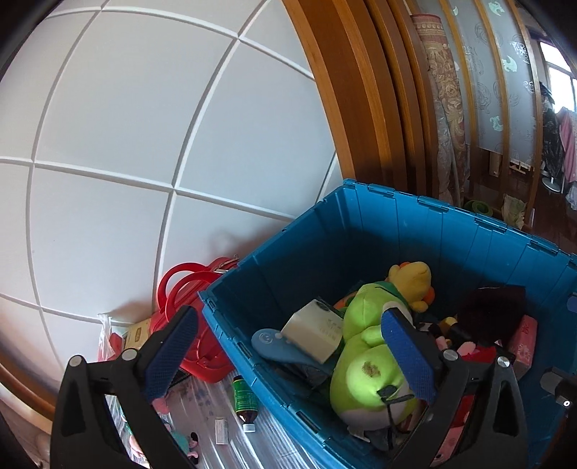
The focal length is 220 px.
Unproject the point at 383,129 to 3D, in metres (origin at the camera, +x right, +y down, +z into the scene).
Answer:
(0.267, -0.322, 0.523)

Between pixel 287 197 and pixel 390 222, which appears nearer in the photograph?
pixel 390 222

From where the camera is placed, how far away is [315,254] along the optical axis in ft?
1.61

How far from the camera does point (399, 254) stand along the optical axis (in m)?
0.46

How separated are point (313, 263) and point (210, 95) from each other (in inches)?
18.28

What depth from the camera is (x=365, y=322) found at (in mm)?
257

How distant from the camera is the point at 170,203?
471 mm

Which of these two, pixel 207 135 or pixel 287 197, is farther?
pixel 287 197

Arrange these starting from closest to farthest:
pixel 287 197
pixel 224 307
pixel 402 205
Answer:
1. pixel 224 307
2. pixel 402 205
3. pixel 287 197

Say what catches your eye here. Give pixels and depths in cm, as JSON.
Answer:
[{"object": "yellow duck plush", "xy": [415, 281], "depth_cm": 37.7}, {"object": "small box", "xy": [221, 429], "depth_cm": 38.3}, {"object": "red bag", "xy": [210, 353], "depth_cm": 45.1}, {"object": "white box", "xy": [314, 332], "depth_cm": 28.6}, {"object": "green frog plush", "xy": [364, 361], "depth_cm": 19.0}]

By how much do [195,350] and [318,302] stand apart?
0.995 ft

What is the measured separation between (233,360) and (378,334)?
0.18 meters

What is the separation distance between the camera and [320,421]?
164 millimetres

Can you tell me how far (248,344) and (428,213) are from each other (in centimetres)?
37.4

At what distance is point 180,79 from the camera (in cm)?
35.5

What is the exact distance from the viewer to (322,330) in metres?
0.29

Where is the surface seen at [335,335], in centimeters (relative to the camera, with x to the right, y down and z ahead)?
(6.6, 12.6, 28.5)

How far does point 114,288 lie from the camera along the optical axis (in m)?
0.46
